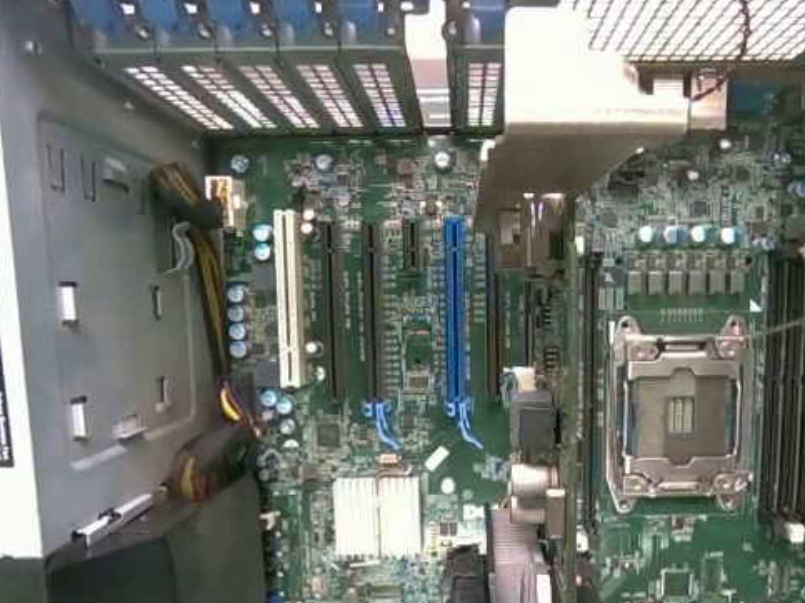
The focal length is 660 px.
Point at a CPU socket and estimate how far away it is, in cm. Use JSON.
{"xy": [677, 420], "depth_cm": 33.9}
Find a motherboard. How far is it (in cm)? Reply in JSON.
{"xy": [404, 353], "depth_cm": 33.4}
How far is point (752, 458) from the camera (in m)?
0.344
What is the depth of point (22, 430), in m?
0.191
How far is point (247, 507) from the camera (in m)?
0.309
